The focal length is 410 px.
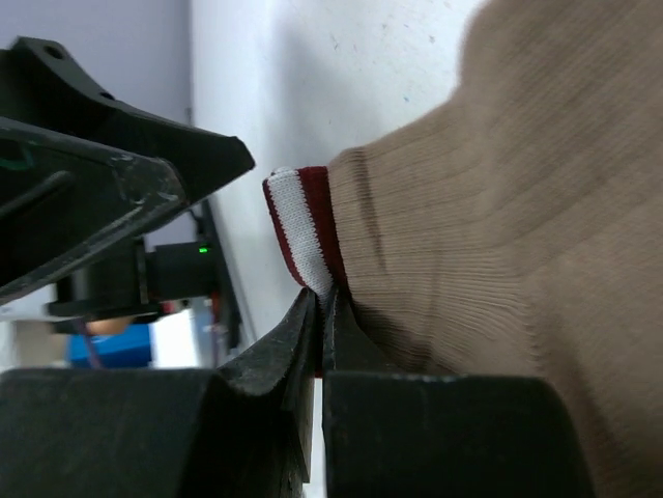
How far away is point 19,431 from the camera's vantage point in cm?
3.1

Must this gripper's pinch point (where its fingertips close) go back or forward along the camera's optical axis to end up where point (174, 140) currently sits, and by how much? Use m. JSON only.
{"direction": "forward", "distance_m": 0.020}

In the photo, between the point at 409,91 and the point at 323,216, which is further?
the point at 323,216

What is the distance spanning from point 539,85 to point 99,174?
0.117 meters

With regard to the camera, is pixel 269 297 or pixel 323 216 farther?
pixel 269 297

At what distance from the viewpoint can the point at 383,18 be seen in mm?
119

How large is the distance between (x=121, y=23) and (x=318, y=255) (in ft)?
1.786

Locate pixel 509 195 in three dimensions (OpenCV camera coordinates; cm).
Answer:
(3.6, -1.1, 8.7)

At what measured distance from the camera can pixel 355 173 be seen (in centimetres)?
13.3

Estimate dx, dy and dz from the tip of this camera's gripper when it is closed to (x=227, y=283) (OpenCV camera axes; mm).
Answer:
(-101, 16, 235)

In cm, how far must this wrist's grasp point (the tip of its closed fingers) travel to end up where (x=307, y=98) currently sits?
8.8

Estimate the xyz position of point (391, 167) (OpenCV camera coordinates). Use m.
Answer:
(0.015, -0.024, 0.122)

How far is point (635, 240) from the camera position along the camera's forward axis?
68 mm

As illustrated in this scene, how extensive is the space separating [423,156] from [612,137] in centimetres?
4.8

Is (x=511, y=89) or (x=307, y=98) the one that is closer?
(x=511, y=89)

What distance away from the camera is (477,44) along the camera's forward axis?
0.287 ft

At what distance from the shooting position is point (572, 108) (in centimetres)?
7.4

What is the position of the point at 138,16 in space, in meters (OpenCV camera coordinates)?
(-0.259, -0.295, 0.516)

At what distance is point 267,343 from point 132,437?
0.201ft

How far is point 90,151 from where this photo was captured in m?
0.118

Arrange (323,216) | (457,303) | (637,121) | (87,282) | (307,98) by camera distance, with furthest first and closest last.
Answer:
(87,282)
(307,98)
(323,216)
(457,303)
(637,121)

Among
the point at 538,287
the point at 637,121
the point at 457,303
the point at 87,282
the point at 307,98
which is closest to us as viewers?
the point at 637,121

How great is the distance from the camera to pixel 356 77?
137 millimetres

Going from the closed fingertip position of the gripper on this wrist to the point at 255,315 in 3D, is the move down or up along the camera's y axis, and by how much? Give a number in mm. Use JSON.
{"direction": "down", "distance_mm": 34}

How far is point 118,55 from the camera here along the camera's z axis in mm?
539

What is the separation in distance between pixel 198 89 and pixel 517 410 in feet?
1.599
